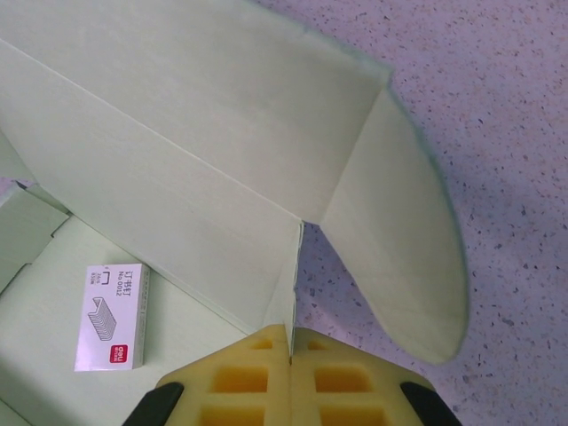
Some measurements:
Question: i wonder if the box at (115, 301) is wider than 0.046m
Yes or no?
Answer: No

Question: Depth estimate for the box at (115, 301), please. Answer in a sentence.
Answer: From where the picture was taken, the box at (115, 301) is about 0.183m away.

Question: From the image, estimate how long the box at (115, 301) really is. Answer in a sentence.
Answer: In the real world, the longest dimension of the box at (115, 301) is about 0.053m.

